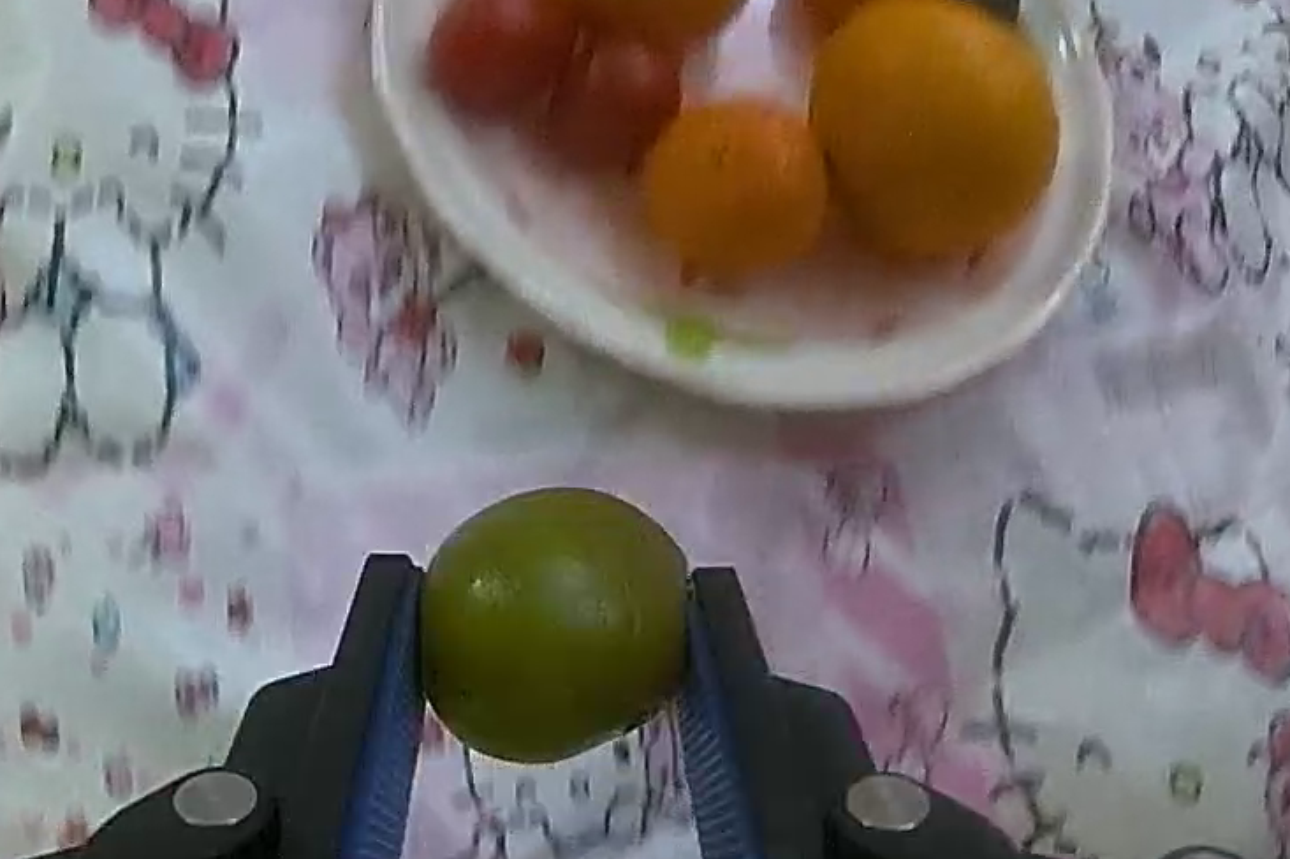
Prompt: What's the minimum gripper opening that fits around the green fruit, in centimeters?
Response: That'd be about 2.8 centimeters.

Prompt: The white plate or the green fruit: which one is farther away from the camera?
Response: Looks like the white plate.

